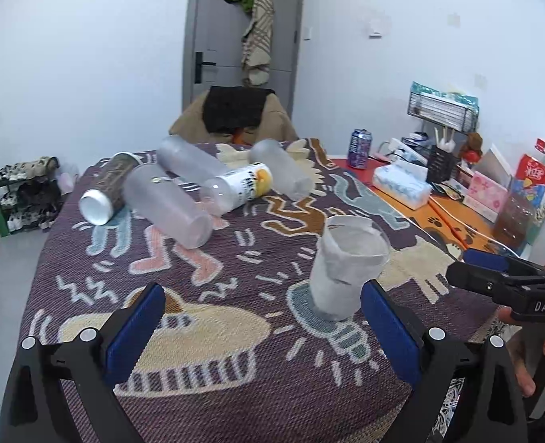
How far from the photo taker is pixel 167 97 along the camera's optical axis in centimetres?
149.5

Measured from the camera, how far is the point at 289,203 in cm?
47.3

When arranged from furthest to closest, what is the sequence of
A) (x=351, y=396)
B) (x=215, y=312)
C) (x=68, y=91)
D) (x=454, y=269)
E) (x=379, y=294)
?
(x=68, y=91) > (x=215, y=312) > (x=351, y=396) > (x=454, y=269) > (x=379, y=294)

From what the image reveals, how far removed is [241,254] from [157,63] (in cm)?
168.6

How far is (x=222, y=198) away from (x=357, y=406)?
0.344m

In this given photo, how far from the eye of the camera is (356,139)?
66.4 centimetres

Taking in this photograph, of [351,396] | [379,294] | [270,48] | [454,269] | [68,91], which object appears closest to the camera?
[379,294]

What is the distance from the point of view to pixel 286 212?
17.58 inches

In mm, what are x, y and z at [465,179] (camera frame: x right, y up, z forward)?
(689, 143, 665)

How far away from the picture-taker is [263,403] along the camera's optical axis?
17.4 centimetres

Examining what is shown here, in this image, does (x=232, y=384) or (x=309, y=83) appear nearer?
(x=232, y=384)

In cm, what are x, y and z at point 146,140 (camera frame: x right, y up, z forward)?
(-94.2, 60.2, 159.7)

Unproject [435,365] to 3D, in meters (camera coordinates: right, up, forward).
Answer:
(0.050, -0.044, 0.052)

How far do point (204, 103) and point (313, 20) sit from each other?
1.185 m

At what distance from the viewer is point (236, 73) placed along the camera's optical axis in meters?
1.593

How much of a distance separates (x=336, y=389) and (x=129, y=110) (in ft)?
6.225

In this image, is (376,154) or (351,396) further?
(376,154)

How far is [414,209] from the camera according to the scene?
1.719 ft

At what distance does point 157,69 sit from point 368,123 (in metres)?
1.441

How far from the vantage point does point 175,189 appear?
0.345m

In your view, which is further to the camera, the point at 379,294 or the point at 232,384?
the point at 232,384

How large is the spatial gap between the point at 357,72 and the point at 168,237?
4.562 feet

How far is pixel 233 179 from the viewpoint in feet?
1.308
